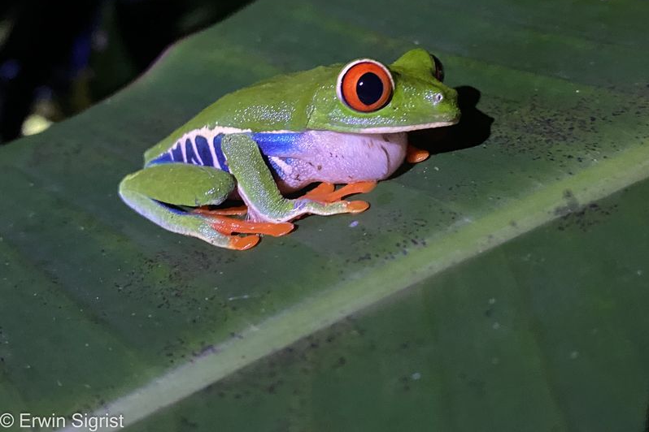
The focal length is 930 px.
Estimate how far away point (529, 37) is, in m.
0.180
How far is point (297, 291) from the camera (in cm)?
13.9
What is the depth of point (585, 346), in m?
0.125
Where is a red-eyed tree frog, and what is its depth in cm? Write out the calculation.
Pixel: (289, 149)
Endpoints: (136, 209), (448, 88)
Span in the image = sqrt((448 - 136)^2 + (209 - 88)^2) = 335 px
Physical span: about 5.8 cm
Depth = focal length * physical span / span in the image = 930 * 5.8 / 335 = 16.1 cm
